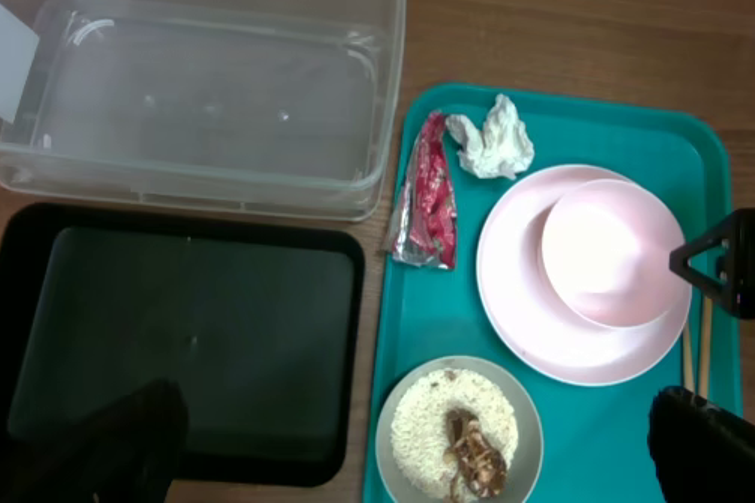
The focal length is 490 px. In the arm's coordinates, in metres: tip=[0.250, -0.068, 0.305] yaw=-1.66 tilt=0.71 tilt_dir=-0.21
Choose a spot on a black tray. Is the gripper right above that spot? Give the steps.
Black tray: pixel (137, 298)
Going straight down, the gripper lands at: (377, 367)
Offset right in the image ≈ -0.194 m
Offset up in the image ≈ 0.051 m
Image right, in the arm's axes = (cos(yaw), sin(yaw)) = (cos(-1.66), sin(-1.66)) = (-0.089, -0.996)
Image up, in the arm's axes = (-sin(yaw), cos(yaw)) = (0.996, -0.089)
Move = offset right * image right + offset up * image up = -0.194 * (-0.089, -0.996) + 0.051 * (0.996, -0.089) = (0.068, 0.189) m
New position = tip + move = (0.250, -0.068) + (0.068, 0.189) = (0.318, 0.121) m
Distance to move = sqrt(0.068^2 + 0.189^2) = 0.201 m
Lined up (within 0.02 m)? 0.201 >= 0.02, so no
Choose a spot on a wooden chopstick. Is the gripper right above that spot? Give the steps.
Wooden chopstick: pixel (704, 347)
Going straight down, the gripper lands at: (377, 367)
Offset right in the image ≈ 0.280 m
Offset up in the image ≈ 0.019 m
Image right, in the arm's axes = (cos(yaw), sin(yaw)) = (cos(-1.66), sin(-1.66)) = (-0.089, -0.996)
Image up, in the arm's axes = (-sin(yaw), cos(yaw)) = (0.996, -0.089)
Move = offset right * image right + offset up * image up = 0.280 * (-0.089, -0.996) + 0.019 * (0.996, -0.089) = (-0.006, -0.281) m
New position = tip + move = (0.250, -0.068) + (-0.006, -0.281) = (0.244, -0.349) m
Distance to move = sqrt((-0.006)^2 + (-0.281)^2) = 0.281 m
Lined up (within 0.02 m)? 0.281 >= 0.02, so no
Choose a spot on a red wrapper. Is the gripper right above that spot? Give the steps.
Red wrapper: pixel (421, 240)
Going straight down, the gripper lands at: (377, 367)
Offset right in the image ≈ 0.031 m
Offset up in the image ≈ 0.099 m
Image right, in the arm's axes = (cos(yaw), sin(yaw)) = (cos(-1.66), sin(-1.66)) = (-0.089, -0.996)
Image up, in the arm's axes = (-sin(yaw), cos(yaw)) = (0.996, -0.089)
Move = offset right * image right + offset up * image up = 0.031 * (-0.089, -0.996) + 0.099 * (0.996, -0.089) = (0.096, -0.040) m
New position = tip + move = (0.250, -0.068) + (0.096, -0.040) = (0.346, -0.108) m
Distance to move = sqrt(0.096^2 + (-0.040)^2) = 0.104 m
Lined up (within 0.02 m)? 0.104 >= 0.02, so no
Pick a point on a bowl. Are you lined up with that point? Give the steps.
Bowl: pixel (610, 231)
Going straight down, the gripper lands at: (377, 367)
Offset right in the image ≈ 0.200 m
Offset up in the image ≈ 0.117 m
Image right, in the arm's axes = (cos(yaw), sin(yaw)) = (cos(-1.66), sin(-1.66)) = (-0.089, -0.996)
Image up, in the arm's axes = (-sin(yaw), cos(yaw)) = (0.996, -0.089)
Move = offset right * image right + offset up * image up = 0.200 * (-0.089, -0.996) + 0.117 * (0.996, -0.089) = (0.099, -0.210) m
New position = tip + move = (0.250, -0.068) + (0.099, -0.210) = (0.349, -0.278) m
Distance to move = sqrt(0.099^2 + (-0.210)^2) = 0.232 m
Lined up (within 0.02 m)? 0.232 >= 0.02, so no
